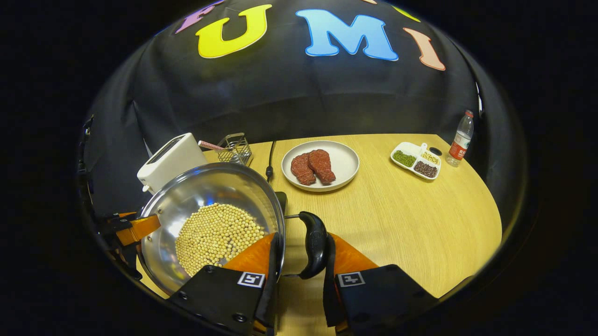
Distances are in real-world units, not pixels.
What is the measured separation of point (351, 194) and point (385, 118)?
0.42 m

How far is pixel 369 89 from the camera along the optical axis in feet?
1.42

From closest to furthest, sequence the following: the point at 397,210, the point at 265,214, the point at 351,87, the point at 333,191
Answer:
1. the point at 265,214
2. the point at 397,210
3. the point at 333,191
4. the point at 351,87

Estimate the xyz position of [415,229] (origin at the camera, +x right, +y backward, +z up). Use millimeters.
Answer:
(231, -212, -133)

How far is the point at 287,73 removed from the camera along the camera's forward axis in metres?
0.42

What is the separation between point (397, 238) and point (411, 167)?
0.23m

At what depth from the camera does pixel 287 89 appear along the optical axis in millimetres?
461

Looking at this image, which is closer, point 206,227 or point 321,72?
point 206,227

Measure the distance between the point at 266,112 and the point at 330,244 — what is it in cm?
55.5

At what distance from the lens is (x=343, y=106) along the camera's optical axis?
49.2 cm

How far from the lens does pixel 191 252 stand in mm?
153

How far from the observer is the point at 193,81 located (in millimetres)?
391

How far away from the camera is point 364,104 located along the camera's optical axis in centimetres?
47.5

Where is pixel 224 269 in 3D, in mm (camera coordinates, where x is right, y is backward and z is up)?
(-45, -63, -67)

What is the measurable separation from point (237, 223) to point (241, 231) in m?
0.02

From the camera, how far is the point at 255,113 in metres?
0.53

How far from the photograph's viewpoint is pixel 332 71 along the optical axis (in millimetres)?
401

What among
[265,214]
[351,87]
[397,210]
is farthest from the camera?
[351,87]

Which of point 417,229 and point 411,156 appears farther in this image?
point 411,156

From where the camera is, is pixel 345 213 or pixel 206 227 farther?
pixel 345 213

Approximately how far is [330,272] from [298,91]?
0.56 m

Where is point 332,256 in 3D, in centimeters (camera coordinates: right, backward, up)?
(2.3, -8.9, -6.8)

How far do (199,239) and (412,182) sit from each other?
47.7 centimetres
